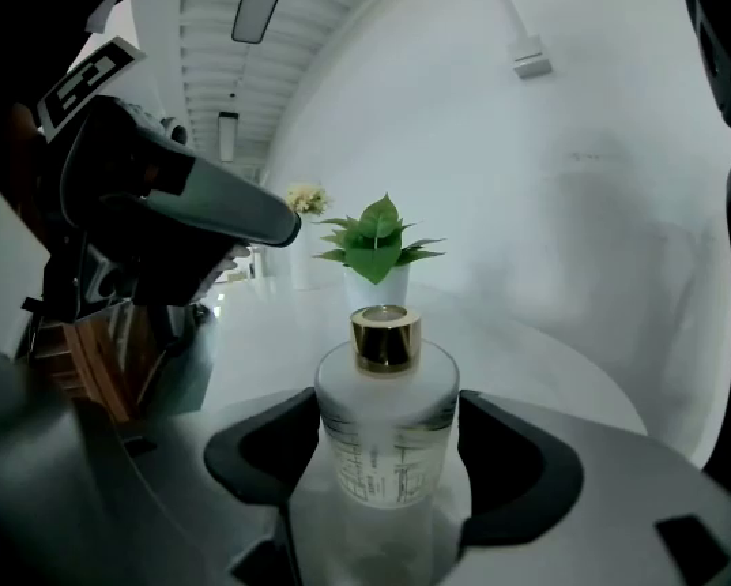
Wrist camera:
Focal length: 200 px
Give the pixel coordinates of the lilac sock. Not in this picture
Could you estimate how far pixel 411,171 is from the camera? [millimeters] 613 mm
Find a potted green plant. Give the pixel, then the depth in millimeters. 377,241, 272 mm
